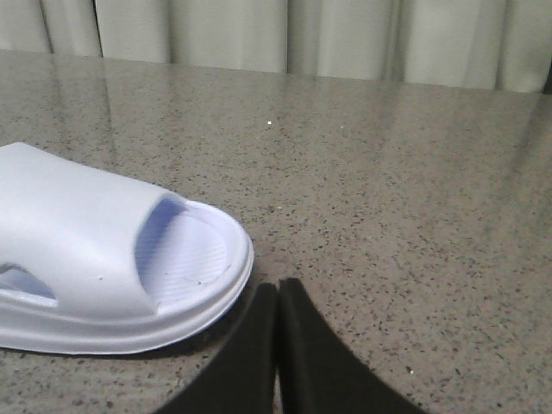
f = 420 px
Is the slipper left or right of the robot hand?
Going by the photo, left.
